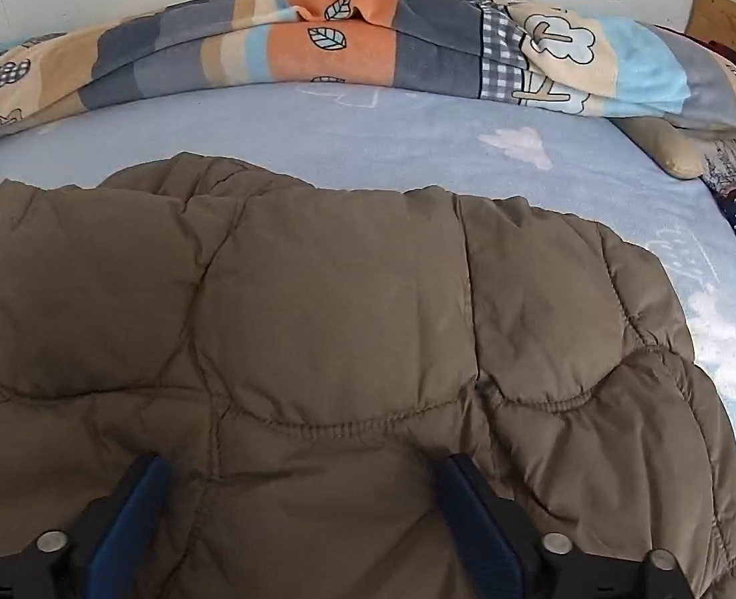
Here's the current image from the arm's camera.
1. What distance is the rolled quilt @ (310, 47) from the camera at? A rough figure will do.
465 mm
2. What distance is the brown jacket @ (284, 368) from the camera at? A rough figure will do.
106 mm
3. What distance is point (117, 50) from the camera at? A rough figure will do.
438 mm
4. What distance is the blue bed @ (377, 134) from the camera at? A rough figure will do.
417 mm
